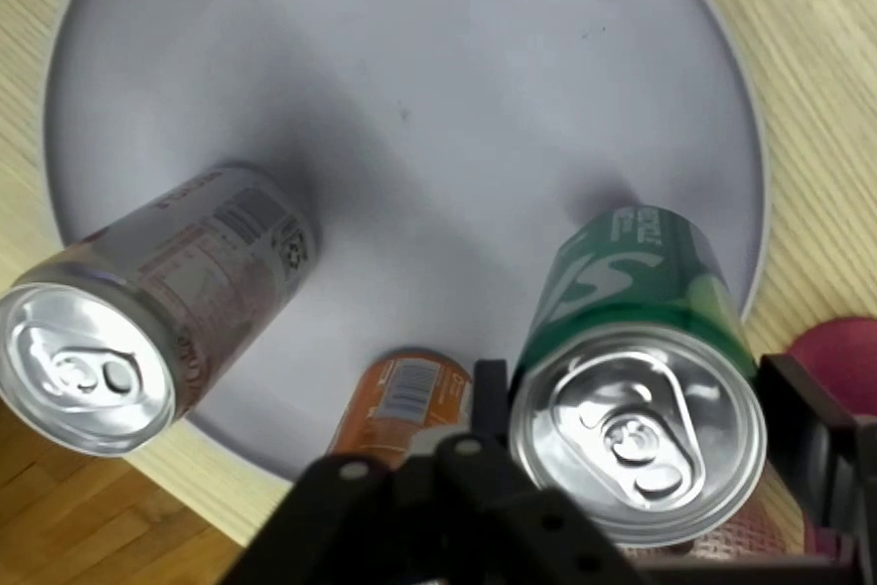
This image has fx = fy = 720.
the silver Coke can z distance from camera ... 203 mm.
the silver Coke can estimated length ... 108 mm.
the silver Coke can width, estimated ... 52 mm.
